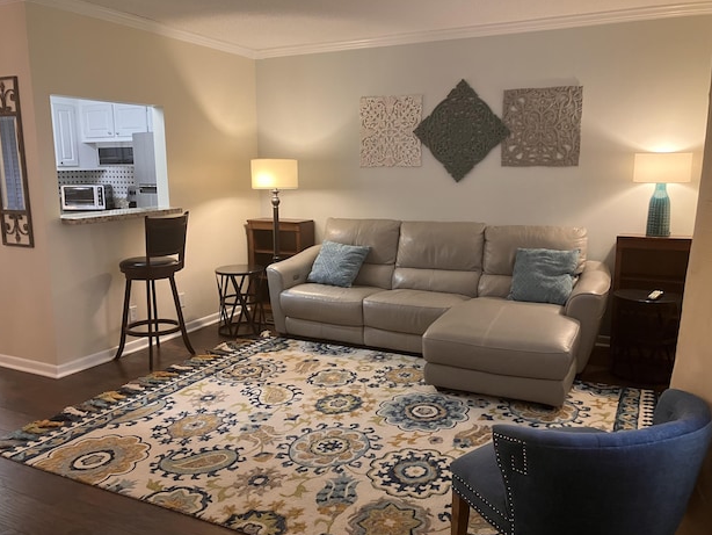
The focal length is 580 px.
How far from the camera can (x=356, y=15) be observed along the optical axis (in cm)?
432

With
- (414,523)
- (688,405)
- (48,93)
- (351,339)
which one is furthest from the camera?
(351,339)

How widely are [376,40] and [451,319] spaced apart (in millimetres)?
2724

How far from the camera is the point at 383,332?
14.7 feet

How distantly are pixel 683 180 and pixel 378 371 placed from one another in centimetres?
249

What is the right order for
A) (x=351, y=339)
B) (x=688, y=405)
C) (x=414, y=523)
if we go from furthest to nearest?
(x=351, y=339)
(x=414, y=523)
(x=688, y=405)

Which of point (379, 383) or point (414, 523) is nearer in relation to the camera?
point (414, 523)

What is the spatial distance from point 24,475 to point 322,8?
3.39 m

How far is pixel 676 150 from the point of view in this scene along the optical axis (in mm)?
4324

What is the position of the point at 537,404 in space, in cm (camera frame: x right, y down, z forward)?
(110, 83, 351)

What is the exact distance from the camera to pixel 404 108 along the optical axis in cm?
514

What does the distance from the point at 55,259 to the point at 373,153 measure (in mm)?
2778

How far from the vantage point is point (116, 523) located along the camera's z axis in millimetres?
2415

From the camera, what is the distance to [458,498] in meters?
2.00

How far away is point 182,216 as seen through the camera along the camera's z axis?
14.1 ft

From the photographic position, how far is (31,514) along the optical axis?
2.48 metres

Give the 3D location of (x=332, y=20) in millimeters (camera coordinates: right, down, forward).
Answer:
(-181, -1884, 4460)

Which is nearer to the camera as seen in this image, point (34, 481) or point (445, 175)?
point (34, 481)

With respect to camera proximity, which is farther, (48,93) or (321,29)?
(321,29)

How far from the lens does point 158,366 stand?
426 centimetres

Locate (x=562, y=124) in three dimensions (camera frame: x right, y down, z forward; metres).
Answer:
(1.64, -1.13, 4.61)

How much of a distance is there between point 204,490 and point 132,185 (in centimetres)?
462

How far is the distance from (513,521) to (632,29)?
393 cm
